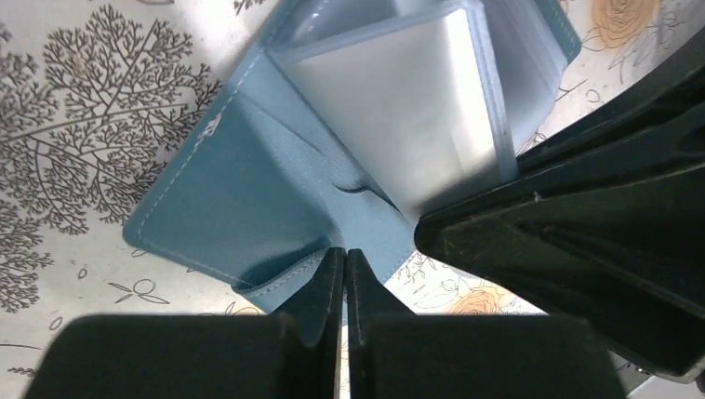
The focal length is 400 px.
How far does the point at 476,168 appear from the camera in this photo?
11.5 cm

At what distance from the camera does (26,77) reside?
10.4 cm

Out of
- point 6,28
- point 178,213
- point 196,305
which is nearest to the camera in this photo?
point 6,28

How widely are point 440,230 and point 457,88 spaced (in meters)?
0.042

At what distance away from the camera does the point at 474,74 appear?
0.324 feet

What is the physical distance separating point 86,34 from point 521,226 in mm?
126

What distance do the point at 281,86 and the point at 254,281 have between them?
0.075 metres

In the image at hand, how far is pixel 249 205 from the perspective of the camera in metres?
0.141

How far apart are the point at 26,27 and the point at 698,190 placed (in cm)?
15.8

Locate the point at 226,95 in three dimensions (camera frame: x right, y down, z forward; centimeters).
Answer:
(-3.9, -3.2, 12.3)

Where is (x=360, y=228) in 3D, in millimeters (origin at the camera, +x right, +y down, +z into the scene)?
(3, 12, 164)

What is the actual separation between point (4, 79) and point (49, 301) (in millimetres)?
71

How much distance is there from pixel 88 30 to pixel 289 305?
0.293 ft

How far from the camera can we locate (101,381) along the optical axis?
3.0 centimetres

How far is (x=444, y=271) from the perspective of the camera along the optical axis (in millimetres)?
201

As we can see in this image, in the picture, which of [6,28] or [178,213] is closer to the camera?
[6,28]

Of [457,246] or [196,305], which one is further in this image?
[196,305]

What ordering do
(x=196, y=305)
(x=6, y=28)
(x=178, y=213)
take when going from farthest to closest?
1. (x=196, y=305)
2. (x=178, y=213)
3. (x=6, y=28)

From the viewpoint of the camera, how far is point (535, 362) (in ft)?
0.103

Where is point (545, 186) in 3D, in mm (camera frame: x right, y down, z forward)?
(49, -3, 101)

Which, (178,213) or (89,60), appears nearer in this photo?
(89,60)

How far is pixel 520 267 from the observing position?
0.113 metres

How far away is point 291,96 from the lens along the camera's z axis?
130 mm
